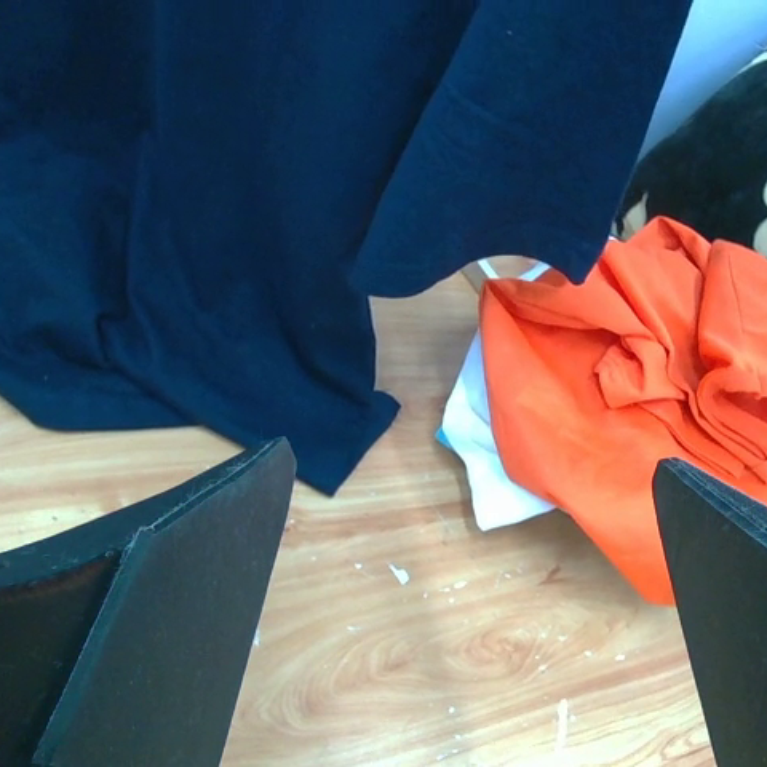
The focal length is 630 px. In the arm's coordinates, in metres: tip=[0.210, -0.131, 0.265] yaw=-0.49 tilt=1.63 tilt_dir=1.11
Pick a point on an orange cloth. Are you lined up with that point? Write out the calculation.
Orange cloth: pixel (686, 352)
Spot straight below the gripper: (276, 738)
Error right in the picture ≈ 0.198 m
Error up in the picture ≈ 0.230 m
Picture right, in the arm's axes = (cos(yaw), sin(yaw)) = (cos(-0.49), sin(-0.49)) = (0.882, -0.471)
Picture up, in the arm's axes = (-sin(yaw), cos(yaw)) = (0.471, 0.882)
Move = error right * picture right + error up * picture up = 0.198 * (0.882, -0.471) + 0.230 * (0.471, 0.882) = (0.283, 0.110) m
Target = tip + move = (0.210, -0.131) + (0.283, 0.110) = (0.493, -0.021) m
Length of the move = sqrt(0.283^2 + 0.110^2) = 0.304 m
Lined up (within 0.02 m)? 0.304 >= 0.02, so no
